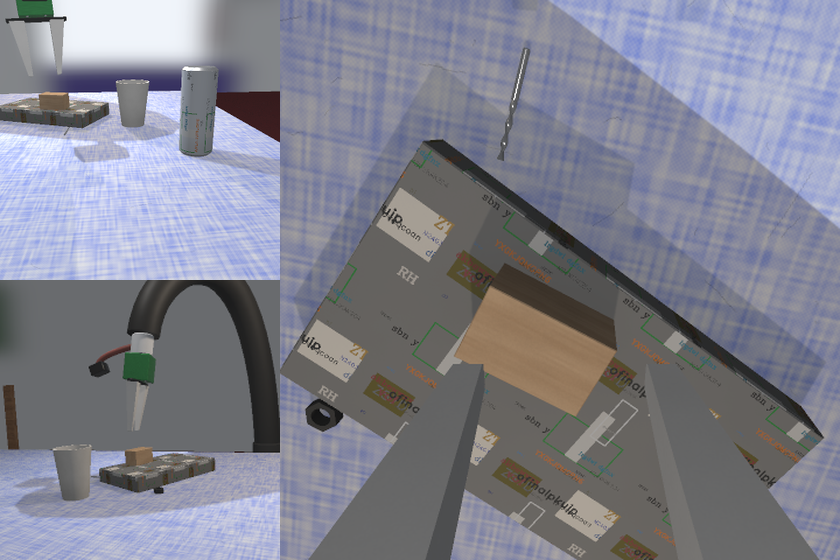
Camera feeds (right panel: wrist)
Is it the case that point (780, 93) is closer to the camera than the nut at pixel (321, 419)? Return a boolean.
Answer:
true
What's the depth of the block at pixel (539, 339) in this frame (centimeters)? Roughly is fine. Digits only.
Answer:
19
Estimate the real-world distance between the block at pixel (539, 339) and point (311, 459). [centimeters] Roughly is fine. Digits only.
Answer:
19
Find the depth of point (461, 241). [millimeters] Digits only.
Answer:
214
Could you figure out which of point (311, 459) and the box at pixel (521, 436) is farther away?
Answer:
point (311, 459)
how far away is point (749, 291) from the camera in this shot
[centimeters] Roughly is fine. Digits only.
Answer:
24
